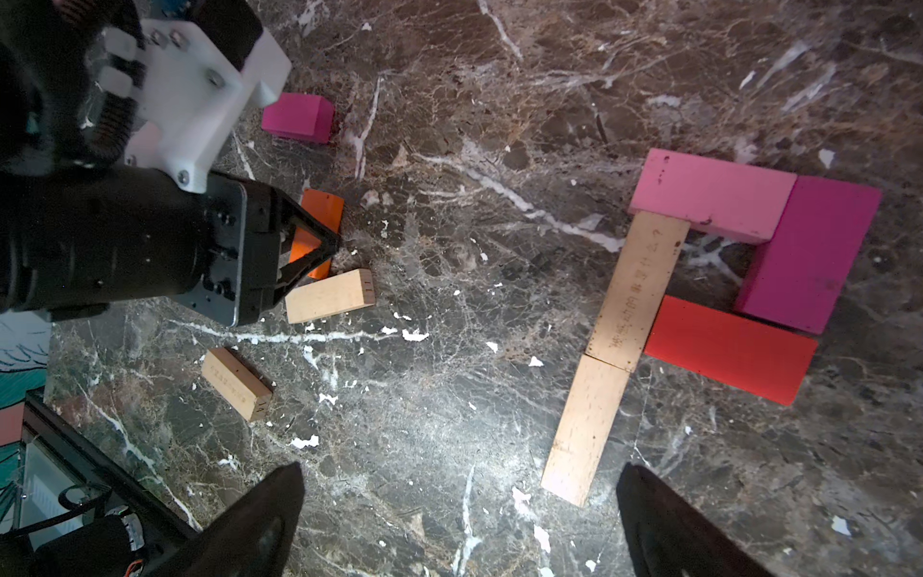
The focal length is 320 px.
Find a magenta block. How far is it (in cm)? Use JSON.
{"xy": [808, 255], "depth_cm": 14.0}
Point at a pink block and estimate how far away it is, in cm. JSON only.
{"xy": [709, 200], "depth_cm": 15.4}
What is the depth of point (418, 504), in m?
0.230
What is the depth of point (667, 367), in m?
0.173
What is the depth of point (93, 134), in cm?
12.0
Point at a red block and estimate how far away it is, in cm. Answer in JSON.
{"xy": [729, 350], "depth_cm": 15.0}
